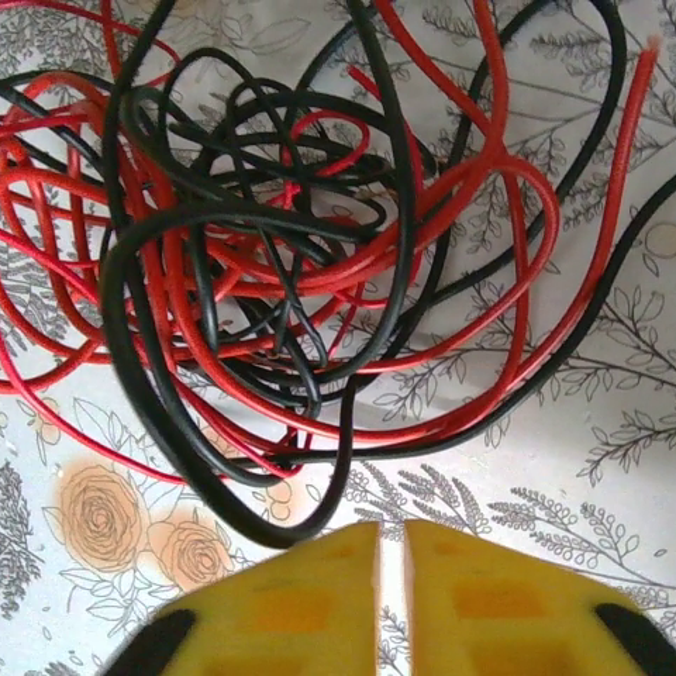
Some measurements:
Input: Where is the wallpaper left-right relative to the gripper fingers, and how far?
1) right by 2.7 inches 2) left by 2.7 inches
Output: 1
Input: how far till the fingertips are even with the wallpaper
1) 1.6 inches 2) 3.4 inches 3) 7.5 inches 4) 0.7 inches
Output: 1
